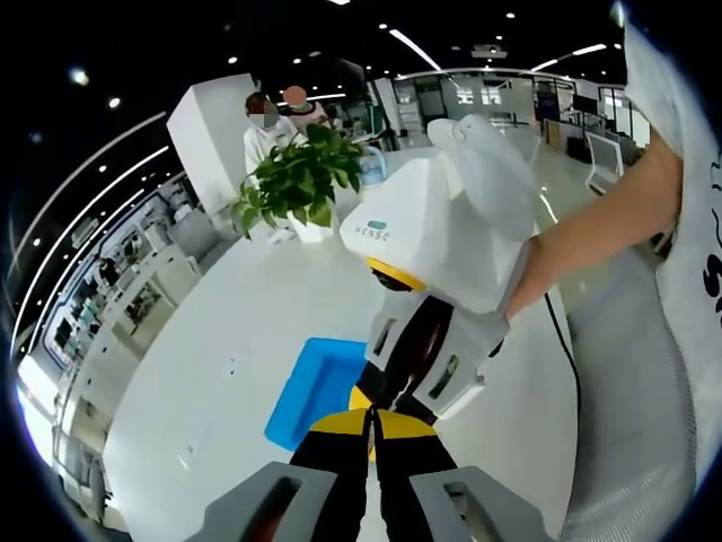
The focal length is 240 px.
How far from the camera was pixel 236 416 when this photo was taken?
0.331 m

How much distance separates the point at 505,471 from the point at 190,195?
17.753 ft

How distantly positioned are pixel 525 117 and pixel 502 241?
19.808 ft

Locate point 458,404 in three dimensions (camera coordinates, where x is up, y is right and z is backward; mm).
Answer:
(-66, 49, -118)

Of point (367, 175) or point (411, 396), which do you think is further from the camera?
point (367, 175)

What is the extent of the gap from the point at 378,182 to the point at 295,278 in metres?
0.370

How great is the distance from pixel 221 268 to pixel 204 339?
0.392 m

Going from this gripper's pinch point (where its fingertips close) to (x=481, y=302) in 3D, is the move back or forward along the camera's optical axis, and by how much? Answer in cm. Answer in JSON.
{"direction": "back", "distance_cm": 2.8}

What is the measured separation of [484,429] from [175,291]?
277.7 centimetres

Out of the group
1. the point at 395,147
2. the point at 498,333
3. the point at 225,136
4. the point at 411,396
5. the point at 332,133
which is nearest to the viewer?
the point at 498,333

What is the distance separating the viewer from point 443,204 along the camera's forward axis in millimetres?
78

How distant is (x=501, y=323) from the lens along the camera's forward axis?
0.373 feet

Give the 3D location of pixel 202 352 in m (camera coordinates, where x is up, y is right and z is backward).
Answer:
(-0.160, -0.433, -0.476)

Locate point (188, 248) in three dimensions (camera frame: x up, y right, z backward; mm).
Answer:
(378, -1706, -1699)

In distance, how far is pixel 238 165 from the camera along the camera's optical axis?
222.0 cm

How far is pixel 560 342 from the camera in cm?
26.9

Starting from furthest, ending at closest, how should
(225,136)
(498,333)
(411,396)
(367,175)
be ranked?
(225,136) → (367,175) → (411,396) → (498,333)

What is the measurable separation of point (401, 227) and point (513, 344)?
0.309 meters

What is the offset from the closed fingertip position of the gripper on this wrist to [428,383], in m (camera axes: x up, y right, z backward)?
(0.004, 0.029, -0.014)

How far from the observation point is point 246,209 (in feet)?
1.738

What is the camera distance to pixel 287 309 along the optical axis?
49.8cm

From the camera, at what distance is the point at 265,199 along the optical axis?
0.538 m

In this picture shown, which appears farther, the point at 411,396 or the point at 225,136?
the point at 225,136

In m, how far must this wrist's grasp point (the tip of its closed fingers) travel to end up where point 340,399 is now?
0.230

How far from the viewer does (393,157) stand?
3.992 feet

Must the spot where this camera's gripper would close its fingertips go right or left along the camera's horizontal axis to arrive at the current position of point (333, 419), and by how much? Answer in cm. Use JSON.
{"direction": "left", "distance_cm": 2.0}

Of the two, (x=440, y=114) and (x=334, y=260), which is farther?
(x=440, y=114)
